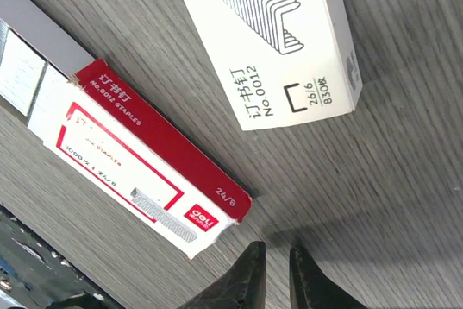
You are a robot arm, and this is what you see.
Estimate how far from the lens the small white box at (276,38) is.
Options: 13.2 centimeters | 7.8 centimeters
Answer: 7.8 centimeters
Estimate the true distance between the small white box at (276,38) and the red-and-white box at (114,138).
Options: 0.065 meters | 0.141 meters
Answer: 0.065 meters
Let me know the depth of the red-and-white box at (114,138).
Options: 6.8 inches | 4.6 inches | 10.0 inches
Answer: 4.6 inches
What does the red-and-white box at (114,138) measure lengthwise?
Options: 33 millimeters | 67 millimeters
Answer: 67 millimeters
